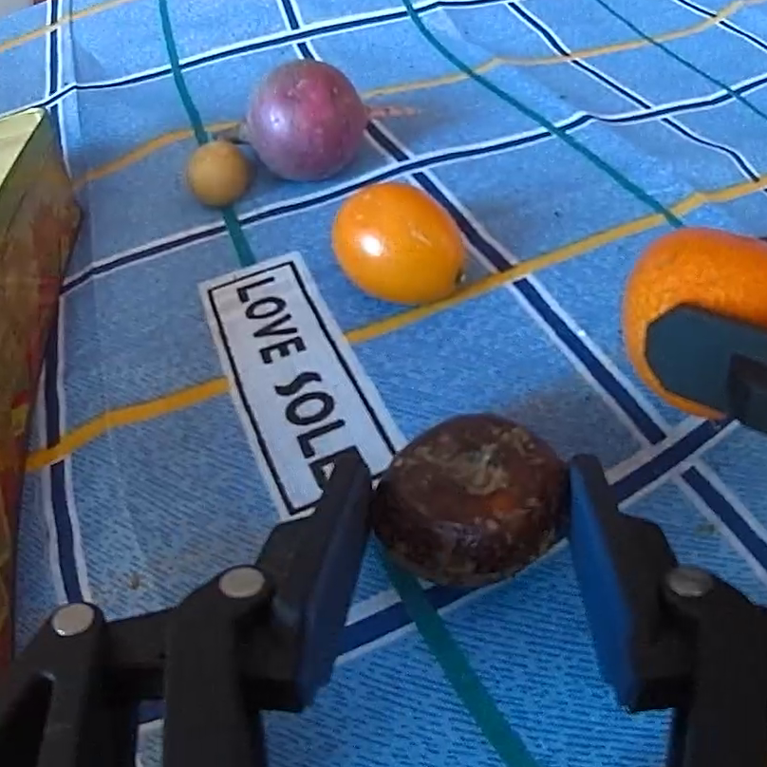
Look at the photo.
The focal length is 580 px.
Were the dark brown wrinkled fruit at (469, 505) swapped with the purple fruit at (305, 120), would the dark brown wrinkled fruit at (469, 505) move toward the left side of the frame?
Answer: yes
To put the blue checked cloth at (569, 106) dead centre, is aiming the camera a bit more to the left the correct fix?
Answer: no
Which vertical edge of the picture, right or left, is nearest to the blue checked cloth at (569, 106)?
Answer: right
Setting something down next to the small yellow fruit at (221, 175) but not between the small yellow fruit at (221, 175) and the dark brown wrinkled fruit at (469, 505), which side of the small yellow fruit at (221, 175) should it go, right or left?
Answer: left
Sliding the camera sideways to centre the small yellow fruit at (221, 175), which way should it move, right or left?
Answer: left
